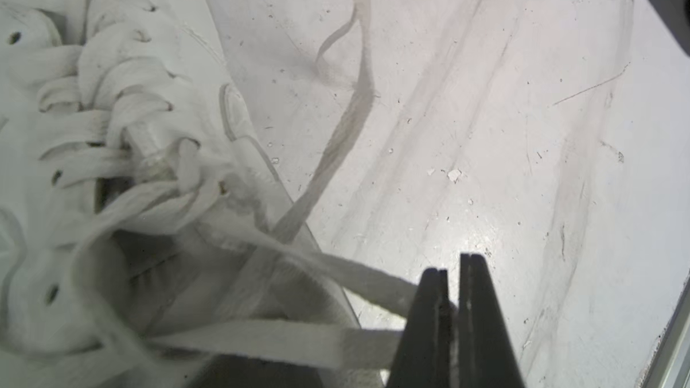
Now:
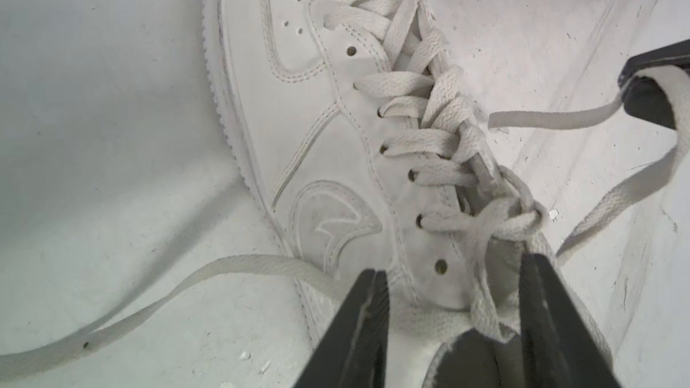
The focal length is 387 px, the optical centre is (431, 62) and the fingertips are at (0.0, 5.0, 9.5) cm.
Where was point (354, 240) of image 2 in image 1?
[12, 277]
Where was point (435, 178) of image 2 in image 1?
[72, 176]
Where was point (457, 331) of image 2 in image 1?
[100, 377]
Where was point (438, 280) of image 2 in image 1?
[44, 314]
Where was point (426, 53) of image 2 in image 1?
[93, 15]
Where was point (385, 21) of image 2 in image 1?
out of view
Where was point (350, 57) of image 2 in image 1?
[12, 46]
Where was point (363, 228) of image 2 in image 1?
[13, 260]
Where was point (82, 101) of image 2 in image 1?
out of view
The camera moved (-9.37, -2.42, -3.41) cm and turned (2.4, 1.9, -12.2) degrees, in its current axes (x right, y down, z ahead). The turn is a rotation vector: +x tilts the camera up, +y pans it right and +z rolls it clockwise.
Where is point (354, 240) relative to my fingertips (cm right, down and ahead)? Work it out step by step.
In image 1: (12, 277)
Lens distortion: small
Corrected for the turn = (12, 277) rotated by (-2.4, -1.9, 12.2) degrees = (-67, 206)
Disparity in x = -67 - 354 = -421 px
Pixels from centre = -67 - 431 = -498 px
Depth = (focal length * move right - pixels from centre * move ahead) / disparity = (387 * (-9.37) - (-498) * (-3.41)) / (-421) = (-3626.19 - 1698.18) / (-421) = -5324.37 / (-421) = 12.6 cm
Right of the camera: about -2.5 cm
Down from the camera: about 5.5 cm
From the fingertips = (right, down, depth) - fingertips = (-2.5, 5.5, 12.6) - (0.0, 5.0, 9.5) = (-2.5, 0.5, 3.1) cm
Is that point where the fingertips would close? no
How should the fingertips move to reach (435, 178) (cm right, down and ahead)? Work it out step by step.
In image 1: (72, 176)
Lens distortion: small
Corrected for the turn = (72, 176) rotated by (-2.4, -1.9, 12.2) degrees = (25, 114)
Disparity in x = 25 - 435 = -410 px
Pixels from centre = 25 - 431 = -406 px
Depth = (focal length * move right - pixels from centre * move ahead) / disparity = (387 * (-9.37) - (-406) * (-3.41)) / (-410) = (-3626.19 - 1384.46) / (-410) = -5010.65 / (-410) = 12.2 cm
Right of the camera: about 0.1 cm
Down from the camera: about 3.4 cm
From the fingertips = (right, down, depth) - fingertips = (0.1, 3.4, 12.2) - (0.0, 5.0, 9.5) = (0.1, -1.6, 2.7) cm
Is that point where the fingertips would close? no
